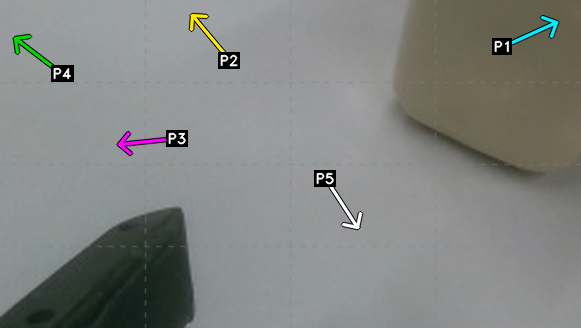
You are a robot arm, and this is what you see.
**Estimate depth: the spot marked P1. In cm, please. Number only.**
14.9

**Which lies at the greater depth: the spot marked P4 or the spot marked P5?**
spot marked P4

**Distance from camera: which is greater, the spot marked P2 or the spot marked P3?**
spot marked P2

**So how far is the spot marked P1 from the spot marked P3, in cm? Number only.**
15.2

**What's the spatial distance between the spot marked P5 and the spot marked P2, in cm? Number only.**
14.7

